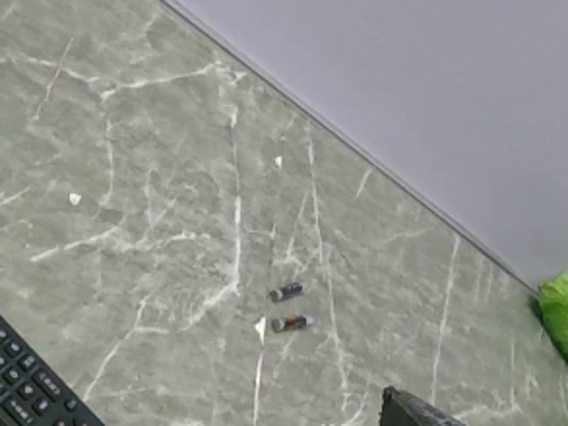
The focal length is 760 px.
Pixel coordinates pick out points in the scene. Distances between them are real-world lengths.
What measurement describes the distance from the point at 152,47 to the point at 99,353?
31.8 cm

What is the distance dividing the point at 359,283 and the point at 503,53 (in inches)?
10.46

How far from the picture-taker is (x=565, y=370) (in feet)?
3.085

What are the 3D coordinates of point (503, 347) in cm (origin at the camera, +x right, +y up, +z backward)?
(24.0, -15.1, -86.1)

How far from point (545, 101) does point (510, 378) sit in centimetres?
29.0

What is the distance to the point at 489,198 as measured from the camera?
921 mm

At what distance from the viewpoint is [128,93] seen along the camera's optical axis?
63.0 cm

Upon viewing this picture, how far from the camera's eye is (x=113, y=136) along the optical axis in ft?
1.936

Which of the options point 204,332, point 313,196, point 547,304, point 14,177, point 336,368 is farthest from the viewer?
point 547,304

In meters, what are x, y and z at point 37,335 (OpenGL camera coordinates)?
(-0.150, -0.075, -0.446)

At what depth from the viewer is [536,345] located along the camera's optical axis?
922mm

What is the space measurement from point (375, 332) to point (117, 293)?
0.282 meters

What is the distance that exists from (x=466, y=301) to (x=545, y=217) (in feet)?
0.510

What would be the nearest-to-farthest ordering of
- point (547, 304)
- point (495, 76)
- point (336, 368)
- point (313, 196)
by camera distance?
point (336, 368)
point (313, 196)
point (495, 76)
point (547, 304)

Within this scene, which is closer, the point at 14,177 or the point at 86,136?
the point at 14,177

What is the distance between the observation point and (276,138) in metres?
0.752

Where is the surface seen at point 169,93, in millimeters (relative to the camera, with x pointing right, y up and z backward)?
(-100, 102, -669)

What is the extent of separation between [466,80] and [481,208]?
180 millimetres

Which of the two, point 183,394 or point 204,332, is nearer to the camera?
point 183,394

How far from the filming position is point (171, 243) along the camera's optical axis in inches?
22.59

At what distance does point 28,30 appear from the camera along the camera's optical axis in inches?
22.96

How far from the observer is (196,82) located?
70.7 centimetres

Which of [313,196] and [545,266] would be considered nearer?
[313,196]
